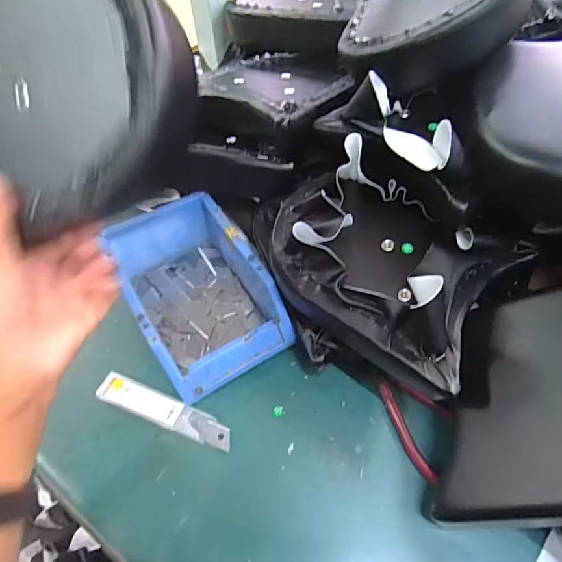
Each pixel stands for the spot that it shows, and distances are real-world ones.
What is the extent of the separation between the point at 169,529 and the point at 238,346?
0.156m

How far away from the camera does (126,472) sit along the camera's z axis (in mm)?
393

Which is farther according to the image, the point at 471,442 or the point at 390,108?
the point at 390,108

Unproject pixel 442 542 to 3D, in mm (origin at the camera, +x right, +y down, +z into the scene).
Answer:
(135, 219, 352)

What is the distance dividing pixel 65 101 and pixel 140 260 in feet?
0.718

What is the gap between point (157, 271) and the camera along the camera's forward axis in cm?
50.8

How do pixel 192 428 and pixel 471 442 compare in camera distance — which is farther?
pixel 192 428

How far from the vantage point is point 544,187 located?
1.171 ft

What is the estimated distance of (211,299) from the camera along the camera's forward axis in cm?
47.9

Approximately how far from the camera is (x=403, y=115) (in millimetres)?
420

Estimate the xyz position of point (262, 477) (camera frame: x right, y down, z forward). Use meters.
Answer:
(-0.014, 0.170, 0.382)

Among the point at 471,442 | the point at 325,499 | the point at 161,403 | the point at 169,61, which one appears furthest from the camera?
the point at 161,403

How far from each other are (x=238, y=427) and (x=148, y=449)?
78 mm

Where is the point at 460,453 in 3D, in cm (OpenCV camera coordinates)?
(14.4, 13.8, 33.6)

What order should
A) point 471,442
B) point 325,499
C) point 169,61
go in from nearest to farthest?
1. point 169,61
2. point 471,442
3. point 325,499

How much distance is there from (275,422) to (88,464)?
161 mm

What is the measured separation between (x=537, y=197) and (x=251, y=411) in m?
0.320

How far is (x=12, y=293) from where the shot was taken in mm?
292

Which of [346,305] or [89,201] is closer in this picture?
[89,201]

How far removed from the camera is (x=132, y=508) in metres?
0.378

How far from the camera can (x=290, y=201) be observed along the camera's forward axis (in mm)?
420

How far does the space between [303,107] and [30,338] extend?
296 millimetres

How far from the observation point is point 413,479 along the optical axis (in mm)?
375
